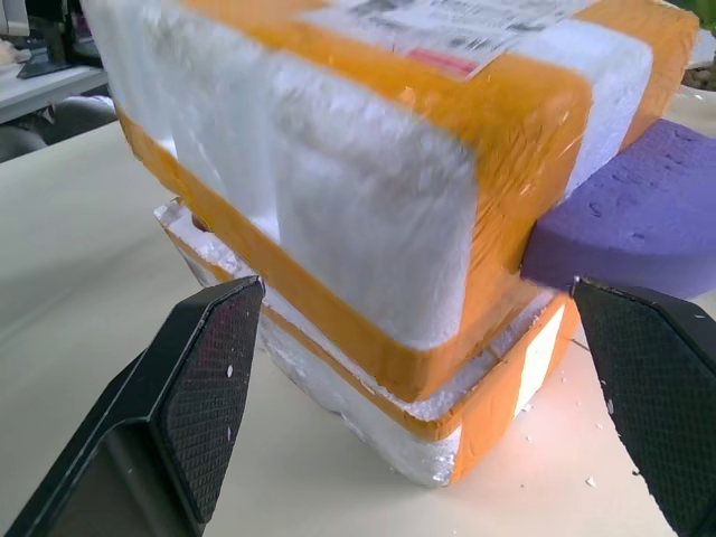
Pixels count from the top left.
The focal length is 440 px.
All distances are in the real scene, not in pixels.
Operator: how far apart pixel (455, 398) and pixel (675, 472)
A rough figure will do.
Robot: About 7 centimeters
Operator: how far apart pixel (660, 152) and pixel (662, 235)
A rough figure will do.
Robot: About 4 centimeters
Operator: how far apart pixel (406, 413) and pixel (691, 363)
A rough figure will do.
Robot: About 9 centimeters
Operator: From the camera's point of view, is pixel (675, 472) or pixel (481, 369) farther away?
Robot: Pixel (481, 369)
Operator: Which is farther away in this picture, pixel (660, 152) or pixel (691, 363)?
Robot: Pixel (660, 152)
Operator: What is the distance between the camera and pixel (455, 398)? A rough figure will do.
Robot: About 14 centimeters
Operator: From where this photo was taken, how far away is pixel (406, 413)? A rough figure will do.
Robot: About 14 centimeters
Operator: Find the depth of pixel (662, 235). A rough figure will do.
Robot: About 10 centimeters
